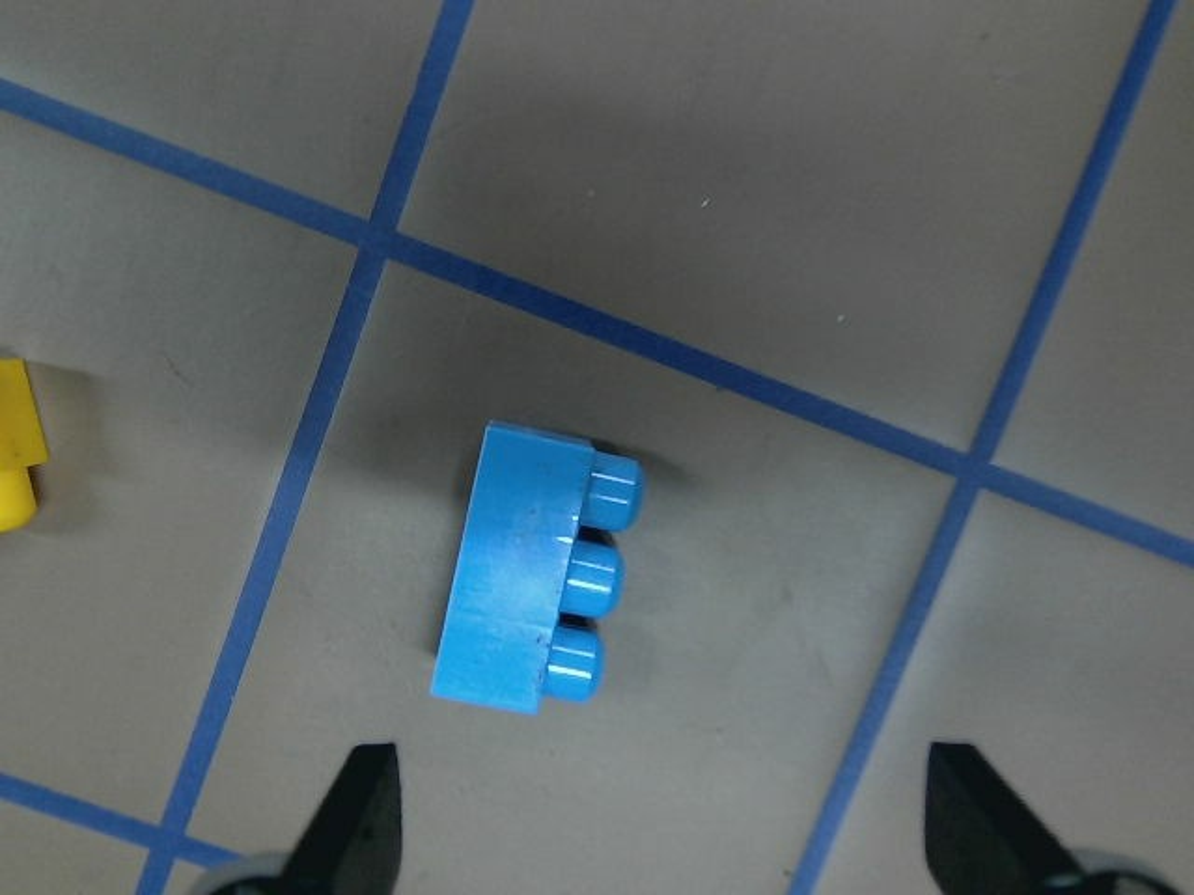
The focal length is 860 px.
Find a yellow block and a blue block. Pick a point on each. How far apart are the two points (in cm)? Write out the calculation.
Yellow block: pixel (23, 442), depth ≈ 29.3 cm
Blue block: pixel (541, 485), depth ≈ 28.8 cm
Offset in the image plane ≈ 17.7 cm
Depth offset = 29.3 − 28.8 = 0.5 cm
Straight-line distance = √(offset in the image plane² + depth offset²) = √(17.7² + 0.5²) = 17.7 cm
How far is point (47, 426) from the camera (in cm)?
30.5
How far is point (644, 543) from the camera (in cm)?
32.3
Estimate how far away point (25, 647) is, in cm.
31.3
